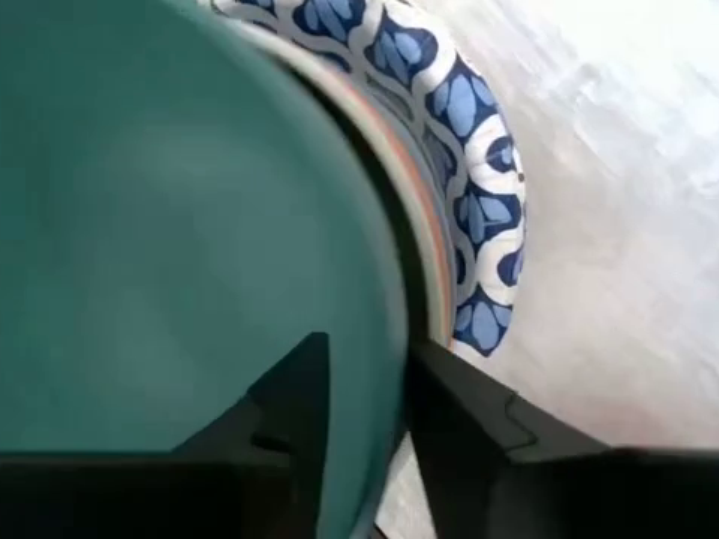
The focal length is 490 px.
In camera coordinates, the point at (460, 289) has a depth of 17.3 cm.
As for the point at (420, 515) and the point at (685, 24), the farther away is the point at (420, 515).
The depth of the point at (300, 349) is 9.3 cm.
